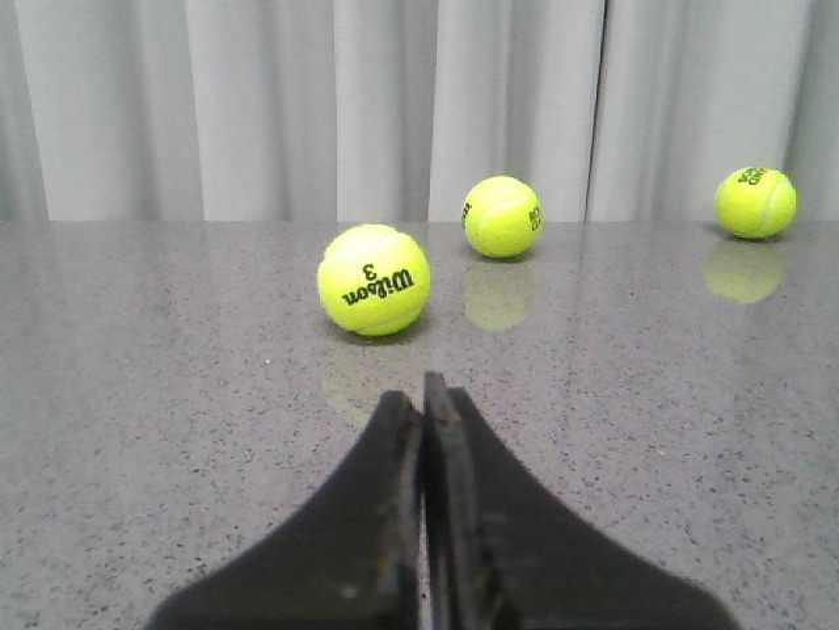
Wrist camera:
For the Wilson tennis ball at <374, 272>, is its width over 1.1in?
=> Yes
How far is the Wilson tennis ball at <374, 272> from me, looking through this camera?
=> Around 37.7cm.
